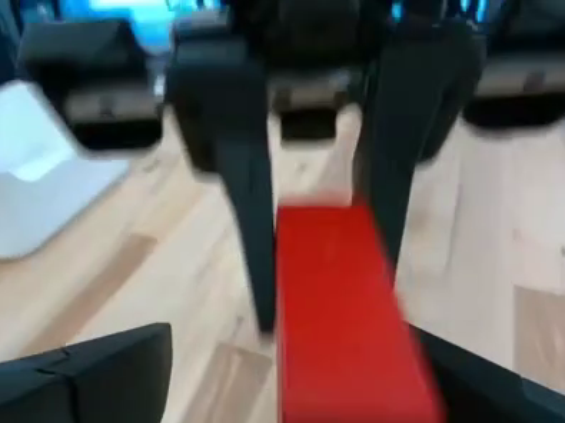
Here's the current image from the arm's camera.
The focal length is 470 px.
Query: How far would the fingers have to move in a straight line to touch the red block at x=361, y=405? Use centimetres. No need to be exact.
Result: 4
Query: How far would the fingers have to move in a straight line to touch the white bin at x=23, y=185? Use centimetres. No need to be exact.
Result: 32
